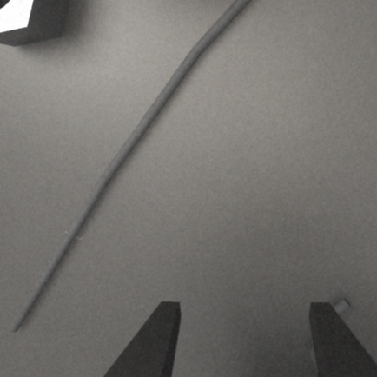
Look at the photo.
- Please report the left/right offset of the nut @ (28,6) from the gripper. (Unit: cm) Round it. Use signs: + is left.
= 8
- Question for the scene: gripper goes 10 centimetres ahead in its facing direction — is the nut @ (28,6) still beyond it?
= no
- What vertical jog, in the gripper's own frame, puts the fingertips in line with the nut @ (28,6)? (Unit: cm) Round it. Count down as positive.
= -9
